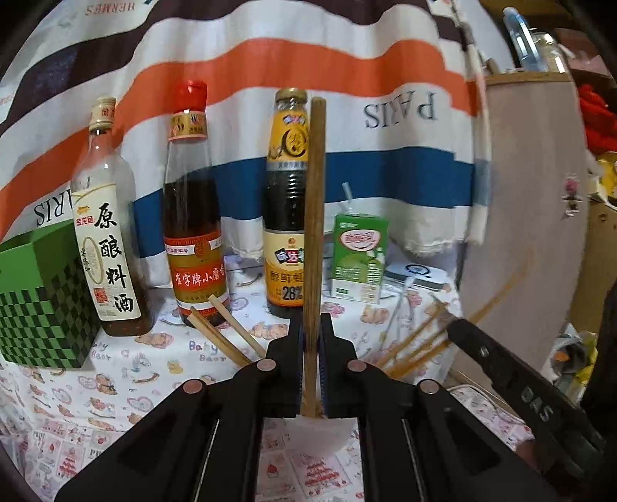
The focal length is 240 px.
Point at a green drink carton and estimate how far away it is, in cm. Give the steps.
Position in the image: (359, 259)
Endpoints: (333, 241), (386, 246)
Apparent size = √((386 − 333)² + (246 − 241)²) = 53 px
Physical size ≈ 6.5 cm
Depth = focal length × physical size ÷ apparent size = 240 × 6.5 ÷ 53 = 29.4 cm
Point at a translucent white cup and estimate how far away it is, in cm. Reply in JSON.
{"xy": [309, 433], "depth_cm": 18.6}
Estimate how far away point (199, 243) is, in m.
0.206
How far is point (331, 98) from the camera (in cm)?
23.6
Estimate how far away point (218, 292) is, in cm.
23.3
